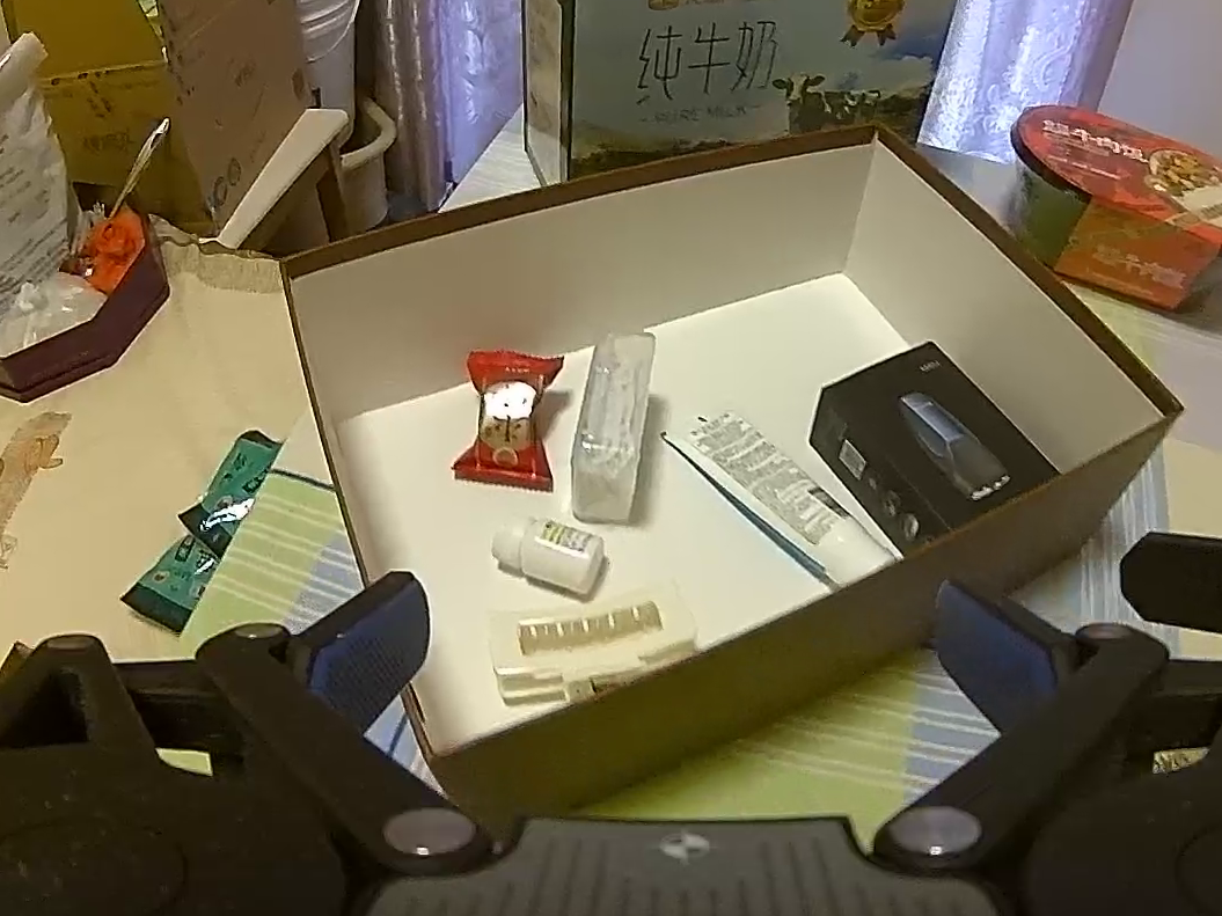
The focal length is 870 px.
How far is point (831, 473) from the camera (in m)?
0.453
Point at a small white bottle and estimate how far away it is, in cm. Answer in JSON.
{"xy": [550, 554], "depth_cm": 38.2}
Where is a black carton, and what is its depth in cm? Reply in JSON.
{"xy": [930, 445], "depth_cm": 41.3}
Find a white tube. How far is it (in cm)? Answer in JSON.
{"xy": [777, 493], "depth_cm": 42.0}
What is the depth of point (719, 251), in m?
0.499
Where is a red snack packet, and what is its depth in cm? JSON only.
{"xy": [506, 418], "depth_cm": 42.7}
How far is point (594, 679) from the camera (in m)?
0.342
